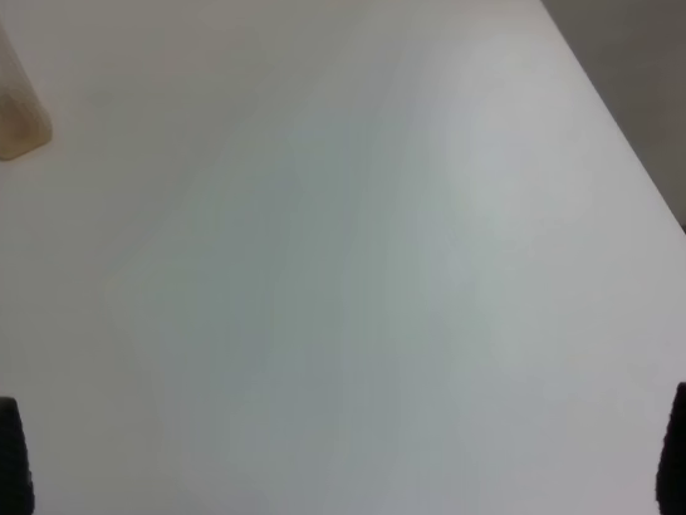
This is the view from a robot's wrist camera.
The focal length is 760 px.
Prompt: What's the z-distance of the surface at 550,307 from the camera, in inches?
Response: around 15.5 inches

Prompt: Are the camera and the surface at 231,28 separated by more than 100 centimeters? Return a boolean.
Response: false

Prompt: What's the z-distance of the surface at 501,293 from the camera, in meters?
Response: around 0.399 meters

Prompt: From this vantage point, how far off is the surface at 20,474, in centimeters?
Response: around 11.5 centimeters

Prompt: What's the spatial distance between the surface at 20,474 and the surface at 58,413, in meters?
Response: around 0.253 meters

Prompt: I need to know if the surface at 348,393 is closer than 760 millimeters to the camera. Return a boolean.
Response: true

